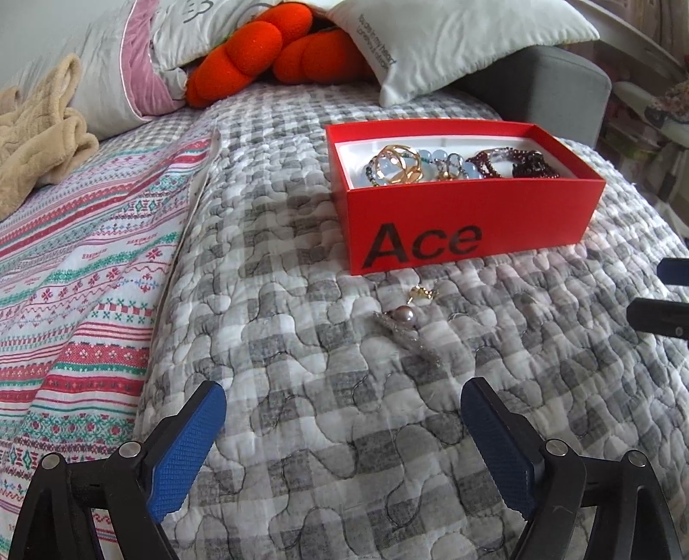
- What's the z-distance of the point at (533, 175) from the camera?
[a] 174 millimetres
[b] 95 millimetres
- a
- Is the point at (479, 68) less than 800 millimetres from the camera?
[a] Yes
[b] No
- a
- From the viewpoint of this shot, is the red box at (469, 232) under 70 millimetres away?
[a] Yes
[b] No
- b
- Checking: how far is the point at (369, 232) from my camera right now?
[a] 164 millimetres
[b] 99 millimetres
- a
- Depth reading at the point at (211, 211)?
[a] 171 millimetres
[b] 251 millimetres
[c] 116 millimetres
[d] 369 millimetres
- b
